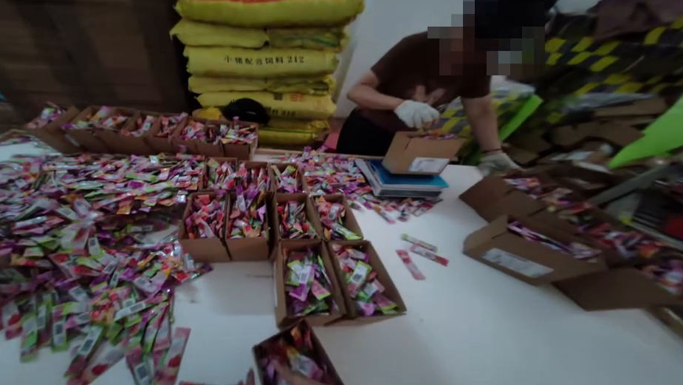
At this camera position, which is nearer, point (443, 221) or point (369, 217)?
point (369, 217)

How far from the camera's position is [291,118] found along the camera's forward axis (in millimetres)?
1628

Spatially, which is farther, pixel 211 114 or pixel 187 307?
pixel 211 114

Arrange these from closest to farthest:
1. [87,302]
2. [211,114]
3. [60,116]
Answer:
[87,302], [60,116], [211,114]

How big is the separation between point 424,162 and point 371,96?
38.3 cm

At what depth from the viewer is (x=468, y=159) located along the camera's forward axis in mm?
2998

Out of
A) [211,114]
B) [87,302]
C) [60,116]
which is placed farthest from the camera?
[211,114]

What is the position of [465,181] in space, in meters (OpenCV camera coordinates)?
(0.542, -0.073, 1.314)

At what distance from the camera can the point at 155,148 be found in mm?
753

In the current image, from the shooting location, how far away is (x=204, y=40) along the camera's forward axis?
3.518ft

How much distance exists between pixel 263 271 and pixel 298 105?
4.663ft

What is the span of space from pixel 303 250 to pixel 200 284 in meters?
0.32

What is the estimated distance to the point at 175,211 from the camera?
68.6 cm

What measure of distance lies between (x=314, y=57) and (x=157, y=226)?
145.3 centimetres

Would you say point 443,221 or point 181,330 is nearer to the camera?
point 181,330

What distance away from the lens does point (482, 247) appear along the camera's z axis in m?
0.91

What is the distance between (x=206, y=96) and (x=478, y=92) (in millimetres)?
1406

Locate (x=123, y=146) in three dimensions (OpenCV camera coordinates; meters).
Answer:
(-0.880, -0.253, 0.722)

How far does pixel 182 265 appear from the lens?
565 mm

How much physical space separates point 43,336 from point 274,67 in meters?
1.69

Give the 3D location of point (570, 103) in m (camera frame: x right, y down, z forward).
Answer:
(1.813, -1.004, 2.589)

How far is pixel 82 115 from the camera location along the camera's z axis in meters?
0.67

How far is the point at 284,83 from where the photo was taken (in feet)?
4.65
